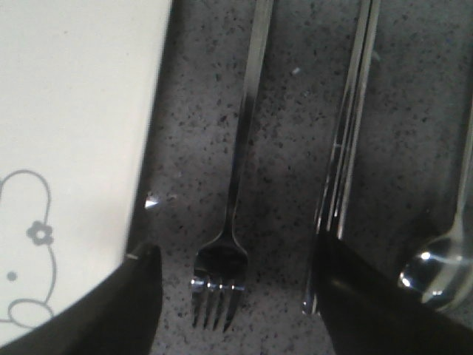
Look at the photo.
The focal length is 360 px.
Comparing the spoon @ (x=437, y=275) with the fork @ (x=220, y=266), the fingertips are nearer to the fork.
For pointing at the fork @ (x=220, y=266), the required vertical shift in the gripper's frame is down.
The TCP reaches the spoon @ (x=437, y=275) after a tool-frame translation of 9.6 cm right, 4.1 cm down and 5.2 cm forward.
